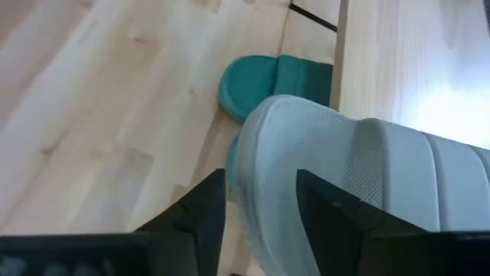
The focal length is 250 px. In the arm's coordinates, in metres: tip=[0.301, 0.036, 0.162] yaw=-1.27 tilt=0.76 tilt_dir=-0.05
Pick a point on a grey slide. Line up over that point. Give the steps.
Grey slide: at (414, 172)
Where the gripper would land: (267, 178)
Gap right in the picture ≈ 0.058 m
Gap up in the picture ≈ 0.002 m
Picture right, in the arm's axes = (cos(yaw), sin(yaw)) = (cos(-1.27), sin(-1.27)) = (0.296, -0.955)
Picture up, in the arm's axes = (-sin(yaw), cos(yaw)) = (0.955, 0.296)
Move = gap right × picture right + gap up × picture up = 0.058 × (0.296, -0.955) + 0.002 × (0.955, 0.296) = (0.019, -0.055) m
New position = tip + move = (0.301, 0.036) + (0.019, -0.055) = (0.320, -0.019) m
Length of the move = √(0.019² + (-0.055)²) = 0.058 m
Lined up already (within 0.02 m)? 0.058 ≥ 0.02, so no
